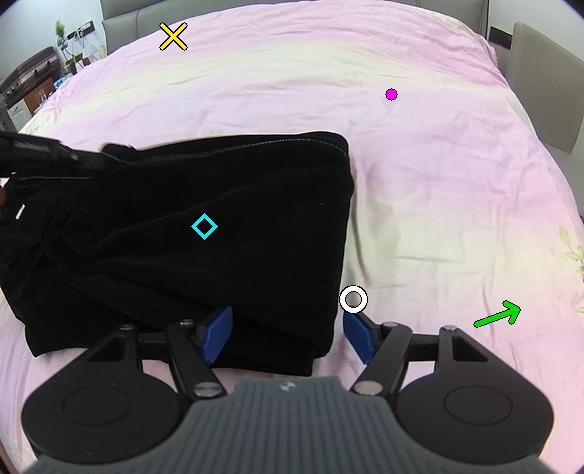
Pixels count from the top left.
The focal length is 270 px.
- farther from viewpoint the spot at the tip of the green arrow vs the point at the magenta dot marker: the point at the magenta dot marker
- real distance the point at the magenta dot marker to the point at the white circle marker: 0.368 m
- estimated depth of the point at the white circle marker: 0.217 m
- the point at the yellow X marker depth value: 0.636 m
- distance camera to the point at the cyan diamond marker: 0.218 m
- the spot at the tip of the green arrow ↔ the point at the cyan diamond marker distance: 0.297 m
